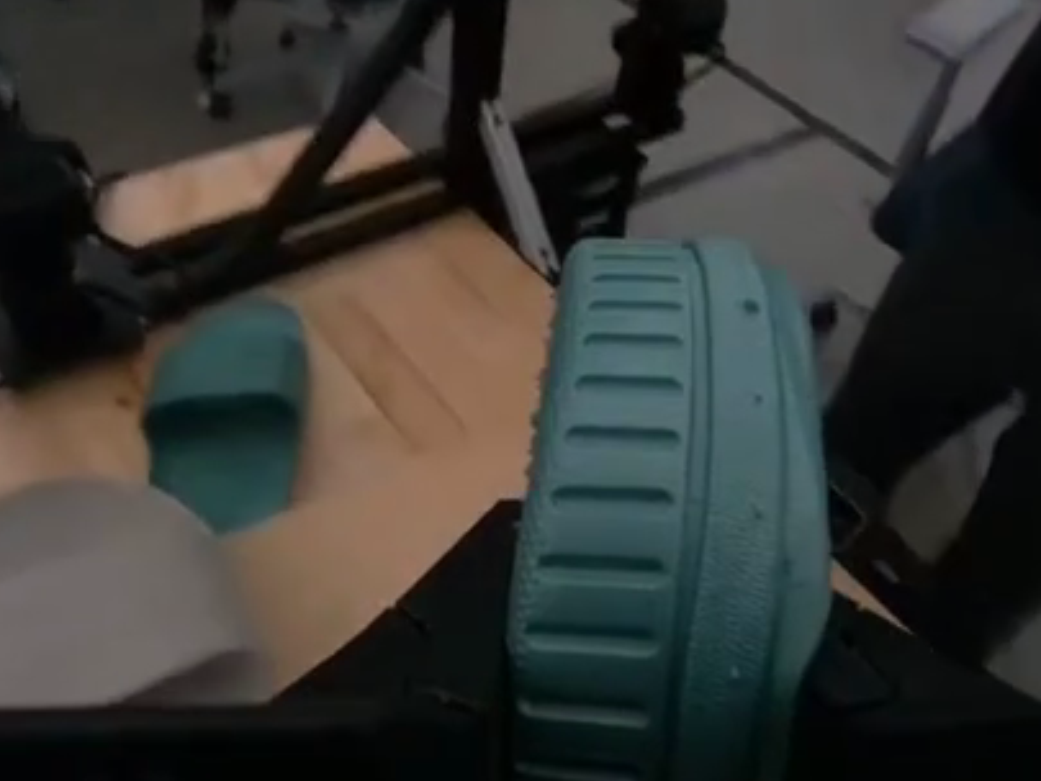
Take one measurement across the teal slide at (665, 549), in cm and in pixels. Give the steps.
Actual span ~ 2.6 cm
Opposite edges: (517, 549), (828, 549)
Span in the image = 828 - 517 = 311 px
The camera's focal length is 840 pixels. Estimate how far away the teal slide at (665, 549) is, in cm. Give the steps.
Distance from the camera = focal length * actual span / span in the image = 840 * 2.6 / 311 = 7.0 cm
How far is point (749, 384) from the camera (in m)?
0.079
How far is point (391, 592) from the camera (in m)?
0.374
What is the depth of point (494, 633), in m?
0.071
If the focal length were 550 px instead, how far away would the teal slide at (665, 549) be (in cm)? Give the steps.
Distance from the camera = focal length * actual span / span in the image = 550 * 2.6 / 311 = 4.6 cm
